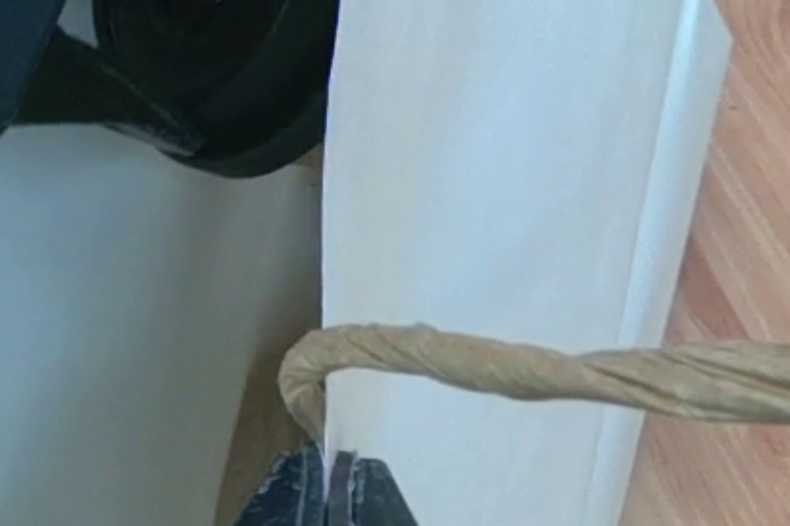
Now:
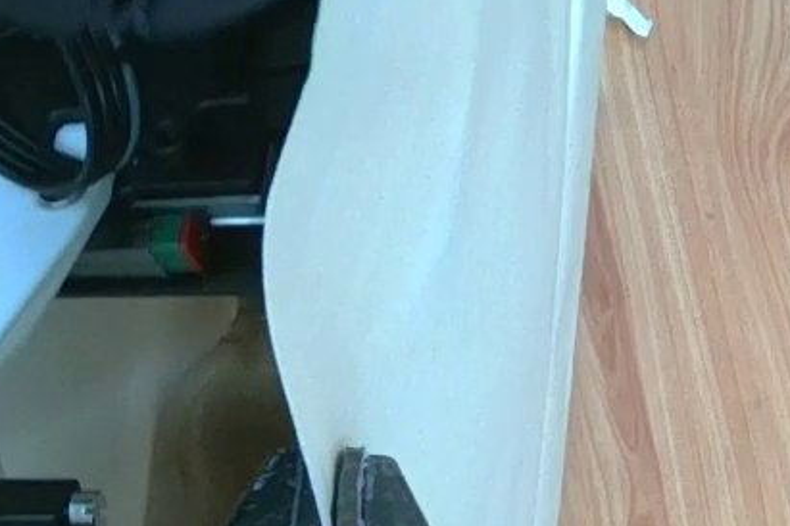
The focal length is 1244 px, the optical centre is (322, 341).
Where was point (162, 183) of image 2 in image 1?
moved
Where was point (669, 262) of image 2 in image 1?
[708, 160]
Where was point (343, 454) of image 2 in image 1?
on the gripper
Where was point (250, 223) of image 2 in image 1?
moved
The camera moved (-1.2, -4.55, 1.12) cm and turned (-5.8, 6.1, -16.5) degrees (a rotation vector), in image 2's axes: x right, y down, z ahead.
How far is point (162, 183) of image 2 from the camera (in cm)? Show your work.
Match in image 1: it moved, so can't triangulate
Estimated depth ≈ 15.6 cm
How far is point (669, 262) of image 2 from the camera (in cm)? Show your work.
Match in image 1: (708, 160)
Lens distortion: small
With the camera's turn undone = (708, 160) rotated by (5.8, -6.1, 16.5) degrees = (626, 136)
Shift in y = 136 − 262 = -126 px
Pixels from centre = 136 − 341 = -205 px
Depth = (focal length × move down − pixels from centre × move ahead) / shift = (1244 × (-4.55) − (-205) × 1.12) / (-126) = (-5660.2 − (-229.6)) / (-126) = -5430.6 / (-126) = 43.1 cm
